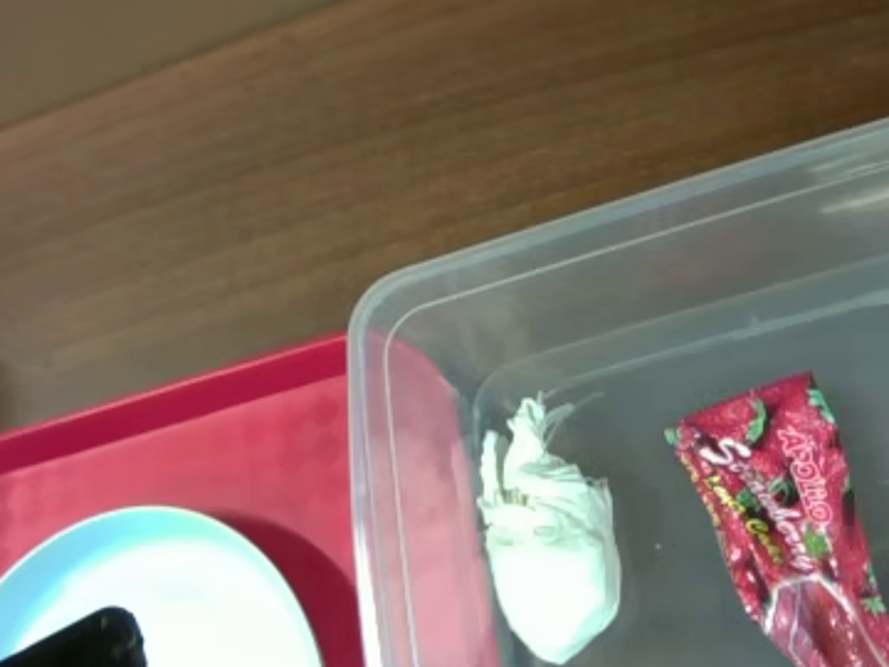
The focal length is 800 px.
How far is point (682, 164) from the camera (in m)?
0.352
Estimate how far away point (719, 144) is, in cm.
35.1
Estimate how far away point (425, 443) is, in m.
0.262
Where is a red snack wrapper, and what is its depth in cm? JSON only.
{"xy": [759, 445], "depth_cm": 28.1}
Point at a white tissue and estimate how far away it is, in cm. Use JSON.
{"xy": [544, 505], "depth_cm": 27.4}
